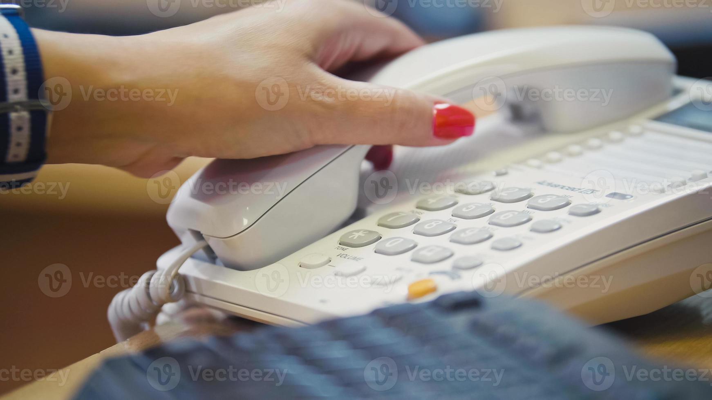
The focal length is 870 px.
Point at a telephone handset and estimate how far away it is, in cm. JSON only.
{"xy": [427, 72], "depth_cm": 36.5}
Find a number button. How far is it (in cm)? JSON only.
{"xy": [510, 218], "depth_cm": 29.7}
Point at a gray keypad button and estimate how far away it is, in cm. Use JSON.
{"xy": [471, 236], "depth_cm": 29.1}
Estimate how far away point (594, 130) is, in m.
0.38
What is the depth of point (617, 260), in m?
0.28
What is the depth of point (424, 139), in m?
0.36
